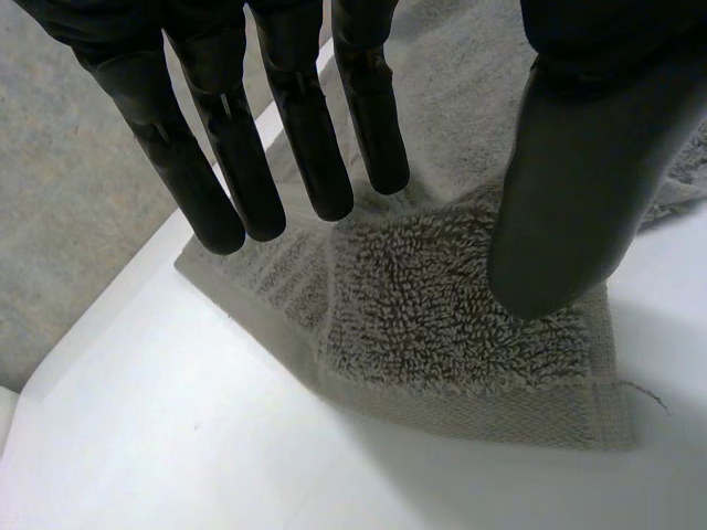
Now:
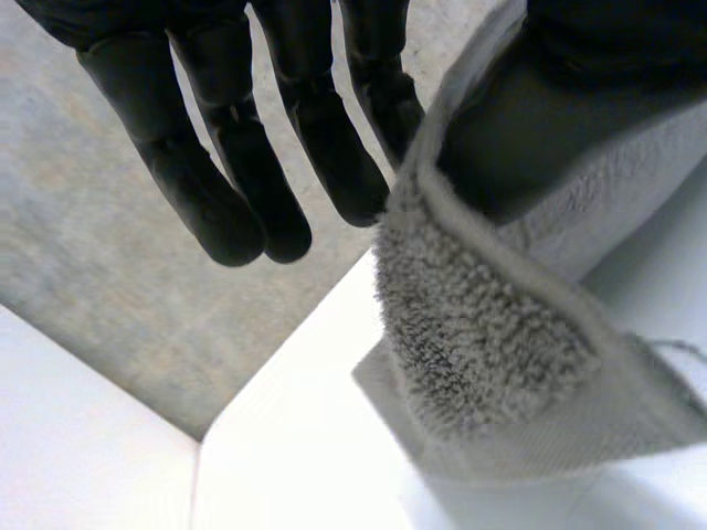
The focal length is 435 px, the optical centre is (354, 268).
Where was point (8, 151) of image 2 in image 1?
out of view
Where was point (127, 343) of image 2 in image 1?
out of view
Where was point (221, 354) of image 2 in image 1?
[38, 288]
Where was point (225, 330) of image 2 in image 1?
[41, 259]
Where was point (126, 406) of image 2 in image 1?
out of view
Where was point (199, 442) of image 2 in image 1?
[16, 392]
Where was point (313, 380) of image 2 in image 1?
[140, 308]
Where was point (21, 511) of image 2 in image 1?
out of view
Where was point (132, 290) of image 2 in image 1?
out of view
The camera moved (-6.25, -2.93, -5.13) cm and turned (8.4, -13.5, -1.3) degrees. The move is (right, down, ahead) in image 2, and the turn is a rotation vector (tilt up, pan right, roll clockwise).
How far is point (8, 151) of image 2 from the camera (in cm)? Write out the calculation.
Same point in image 1: out of view, so can't triangulate
Depth by eye ≈ 56.9 cm
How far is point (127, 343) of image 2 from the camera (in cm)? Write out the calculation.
Same point in image 1: out of view, so can't triangulate
Depth by eye ≈ 64.0 cm
